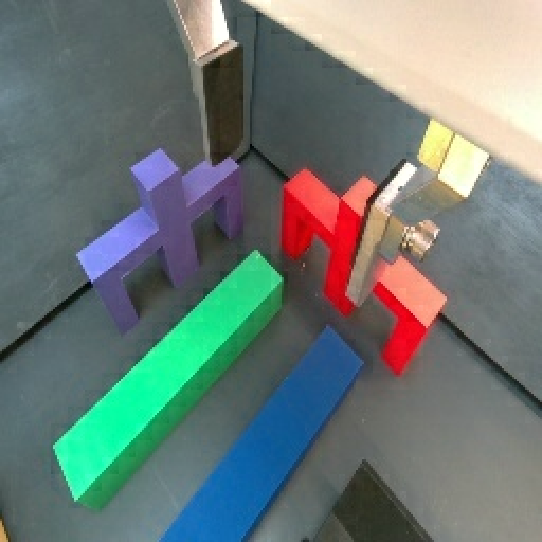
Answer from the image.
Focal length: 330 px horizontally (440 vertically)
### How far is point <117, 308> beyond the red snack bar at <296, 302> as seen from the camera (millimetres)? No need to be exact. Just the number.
not in view

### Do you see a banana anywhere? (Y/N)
N

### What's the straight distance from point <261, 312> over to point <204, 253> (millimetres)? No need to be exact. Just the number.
99

